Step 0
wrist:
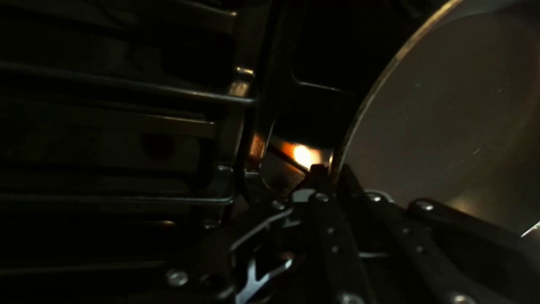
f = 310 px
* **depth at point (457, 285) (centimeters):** 7
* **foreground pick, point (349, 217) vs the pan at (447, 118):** point (349, 217)
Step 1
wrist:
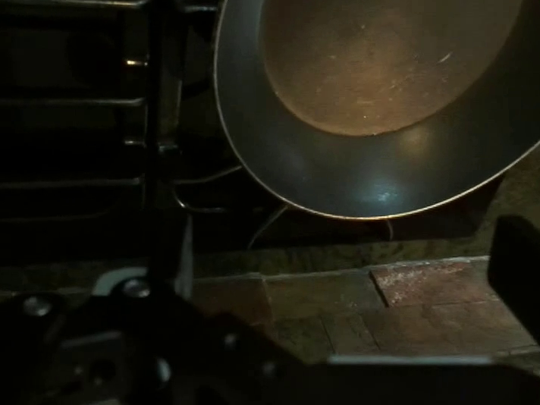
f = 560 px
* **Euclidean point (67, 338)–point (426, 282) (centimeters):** 41
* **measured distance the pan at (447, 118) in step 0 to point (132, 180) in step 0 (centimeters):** 21
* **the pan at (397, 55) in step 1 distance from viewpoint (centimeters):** 29
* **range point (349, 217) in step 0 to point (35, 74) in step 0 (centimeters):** 14
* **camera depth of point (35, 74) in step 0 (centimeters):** 13
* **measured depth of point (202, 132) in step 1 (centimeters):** 34
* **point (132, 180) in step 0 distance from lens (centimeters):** 20
